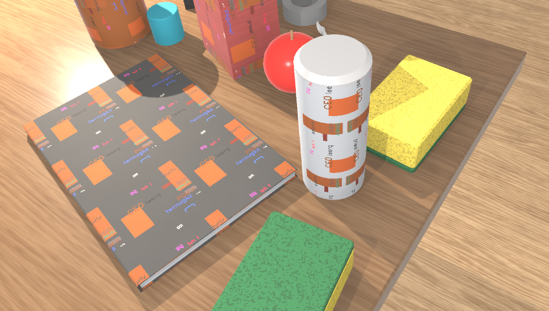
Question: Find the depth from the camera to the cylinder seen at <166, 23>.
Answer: approx. 55.9 centimeters

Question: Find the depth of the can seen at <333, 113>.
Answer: approx. 33.5 centimeters

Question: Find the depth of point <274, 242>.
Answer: approx. 35.4 centimeters

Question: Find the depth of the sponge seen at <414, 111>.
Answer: approx. 42.4 centimeters

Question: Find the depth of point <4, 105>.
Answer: approx. 53.9 centimeters

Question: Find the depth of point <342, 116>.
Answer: approx. 33.8 centimeters

